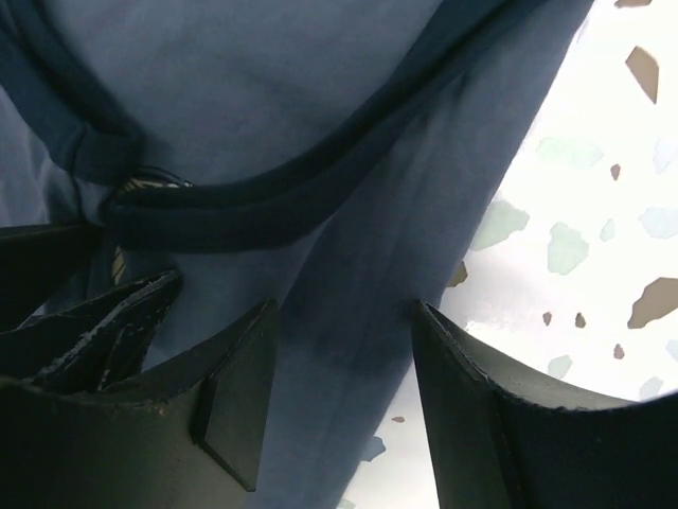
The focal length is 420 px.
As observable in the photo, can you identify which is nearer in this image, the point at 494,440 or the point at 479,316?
the point at 494,440

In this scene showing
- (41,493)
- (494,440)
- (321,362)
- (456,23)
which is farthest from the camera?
(321,362)

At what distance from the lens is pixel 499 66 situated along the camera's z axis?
0.13 metres

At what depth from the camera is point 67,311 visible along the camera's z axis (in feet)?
0.37

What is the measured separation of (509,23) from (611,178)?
6.2 cm

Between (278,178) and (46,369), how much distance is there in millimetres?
85

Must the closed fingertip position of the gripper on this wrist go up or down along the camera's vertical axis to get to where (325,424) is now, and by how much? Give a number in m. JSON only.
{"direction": "down", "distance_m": 0.050}

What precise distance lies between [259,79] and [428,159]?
0.216 ft

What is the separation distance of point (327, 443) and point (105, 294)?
0.348 ft

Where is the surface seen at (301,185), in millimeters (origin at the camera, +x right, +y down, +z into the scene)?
(-16, -26, 141)

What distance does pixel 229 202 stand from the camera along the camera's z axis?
0.14 metres

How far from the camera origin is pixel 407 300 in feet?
0.50

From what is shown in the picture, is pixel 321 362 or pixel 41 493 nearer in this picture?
pixel 41 493

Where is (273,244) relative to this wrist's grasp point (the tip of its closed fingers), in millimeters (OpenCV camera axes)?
(-25, -24, 3)

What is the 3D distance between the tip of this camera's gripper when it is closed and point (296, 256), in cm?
2.8

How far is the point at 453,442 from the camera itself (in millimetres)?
92

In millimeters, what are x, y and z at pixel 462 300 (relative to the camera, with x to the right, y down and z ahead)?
(44, 15, 159)

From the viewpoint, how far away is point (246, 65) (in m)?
0.14

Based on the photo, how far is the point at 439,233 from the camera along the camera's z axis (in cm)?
14.6

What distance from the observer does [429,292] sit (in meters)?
0.15

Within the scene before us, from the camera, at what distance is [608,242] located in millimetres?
146

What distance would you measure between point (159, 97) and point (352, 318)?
109 millimetres

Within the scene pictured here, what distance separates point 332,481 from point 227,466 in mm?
112

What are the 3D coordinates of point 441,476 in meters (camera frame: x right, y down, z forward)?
(0.024, 0.054, 0.104)

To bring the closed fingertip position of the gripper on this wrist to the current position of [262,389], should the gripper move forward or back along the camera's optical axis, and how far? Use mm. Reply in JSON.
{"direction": "back", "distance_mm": 30}

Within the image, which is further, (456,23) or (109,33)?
(109,33)

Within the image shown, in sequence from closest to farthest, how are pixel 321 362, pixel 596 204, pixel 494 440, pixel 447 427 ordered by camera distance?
1. pixel 494 440
2. pixel 447 427
3. pixel 596 204
4. pixel 321 362
